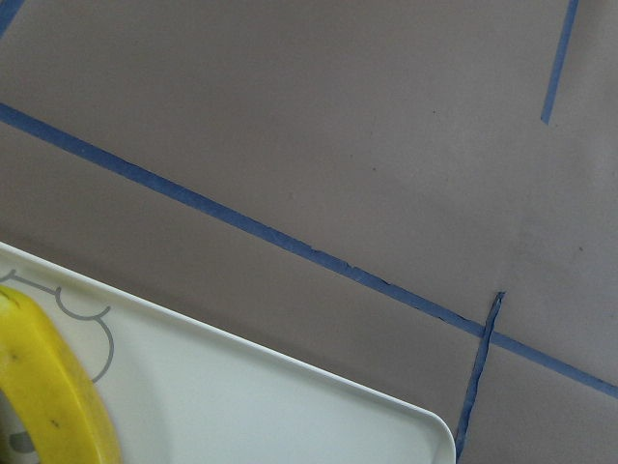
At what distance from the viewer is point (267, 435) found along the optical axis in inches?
11.53

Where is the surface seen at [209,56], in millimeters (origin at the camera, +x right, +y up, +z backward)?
(-69, 123, -309)

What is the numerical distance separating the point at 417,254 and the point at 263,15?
21.2cm

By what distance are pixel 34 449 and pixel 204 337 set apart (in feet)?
0.354

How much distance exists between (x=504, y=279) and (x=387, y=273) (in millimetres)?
112

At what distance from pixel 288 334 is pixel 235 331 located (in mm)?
37

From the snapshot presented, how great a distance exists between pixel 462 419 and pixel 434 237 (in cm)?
14.2

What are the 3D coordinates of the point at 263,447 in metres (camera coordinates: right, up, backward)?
(-0.030, -0.138, -0.291)

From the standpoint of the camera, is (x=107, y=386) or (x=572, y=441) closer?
(x=107, y=386)

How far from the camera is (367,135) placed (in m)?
0.347

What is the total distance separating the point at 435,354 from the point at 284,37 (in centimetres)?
26.5

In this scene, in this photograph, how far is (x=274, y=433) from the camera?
0.966 feet

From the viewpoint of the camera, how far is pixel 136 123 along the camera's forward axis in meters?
0.288

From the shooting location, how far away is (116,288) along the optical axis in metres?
0.273

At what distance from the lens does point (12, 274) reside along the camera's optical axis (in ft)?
0.833

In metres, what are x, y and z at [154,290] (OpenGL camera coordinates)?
(-0.096, -0.035, -0.280)

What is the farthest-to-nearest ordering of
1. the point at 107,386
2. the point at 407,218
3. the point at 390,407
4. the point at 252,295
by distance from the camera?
1. the point at 407,218
2. the point at 390,407
3. the point at 252,295
4. the point at 107,386

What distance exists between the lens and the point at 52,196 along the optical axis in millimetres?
267

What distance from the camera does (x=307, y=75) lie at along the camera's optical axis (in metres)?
0.334

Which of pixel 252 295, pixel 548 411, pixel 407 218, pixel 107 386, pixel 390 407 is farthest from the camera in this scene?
pixel 548 411

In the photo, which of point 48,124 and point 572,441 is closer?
point 48,124

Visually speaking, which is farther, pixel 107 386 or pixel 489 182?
pixel 489 182

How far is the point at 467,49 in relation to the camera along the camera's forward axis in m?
0.392
